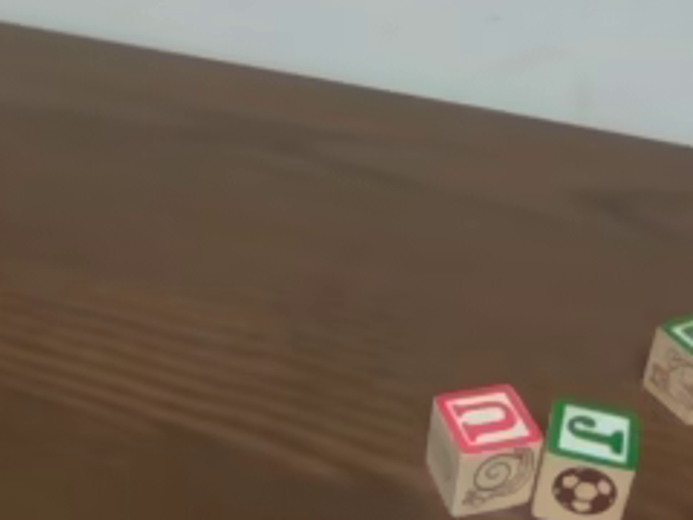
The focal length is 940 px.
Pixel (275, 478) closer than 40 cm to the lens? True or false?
true

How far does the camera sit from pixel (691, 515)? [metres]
~0.324 m

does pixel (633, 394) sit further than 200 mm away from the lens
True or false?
true

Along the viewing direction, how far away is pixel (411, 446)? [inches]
~13.7 in

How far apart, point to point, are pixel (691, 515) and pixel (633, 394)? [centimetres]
~6.5 cm

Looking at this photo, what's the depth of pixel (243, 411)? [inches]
~14.3 in

